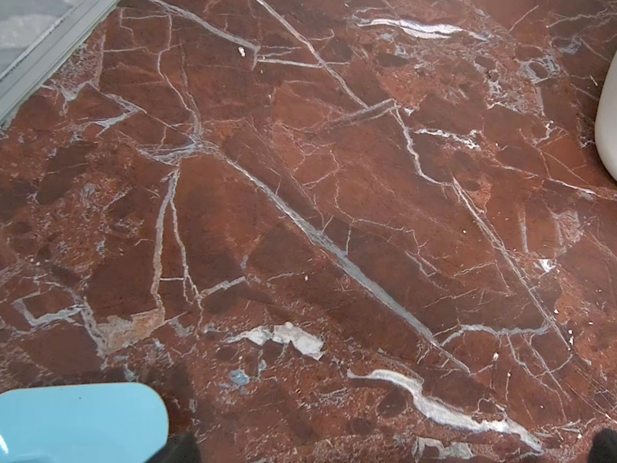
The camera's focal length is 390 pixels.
When pixel [16, 400] and pixel [254, 137] are compared by distance to the camera, the closer is pixel [16, 400].
When pixel [513, 348] and pixel [502, 56] are compared by distance to the camera, the closer is pixel [513, 348].
The depth of pixel [124, 263] is 26.2 centimeters.
The distance between the lens and pixel [578, 172] is 29.1 centimeters.
From where the picture was taken, pixel [3, 125] is about 29.7 centimeters away.
